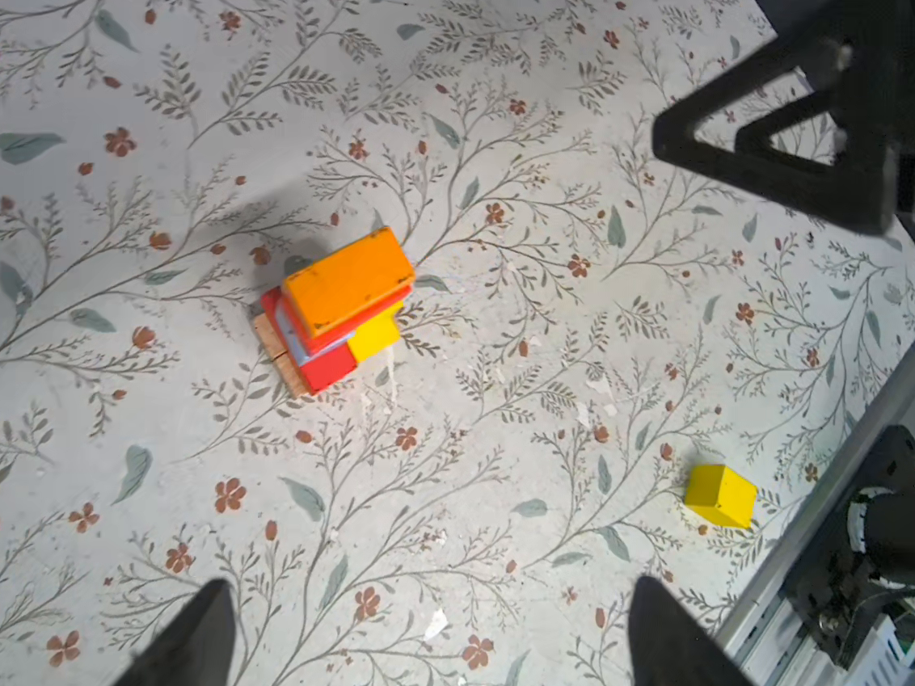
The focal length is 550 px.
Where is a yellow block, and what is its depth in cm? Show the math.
Location: (723, 494)
Endpoints: (714, 524), (728, 467)
Span in the image = √((728 - 714)² + (524 - 467)²) = 59 px
Real span ≈ 3.9 cm
Distance = focal length · real span / span in the image = 550 · 3.9 / 59 = 36.4 cm
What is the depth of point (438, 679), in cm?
31.2
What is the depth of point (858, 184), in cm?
15.3
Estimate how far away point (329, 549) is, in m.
0.309
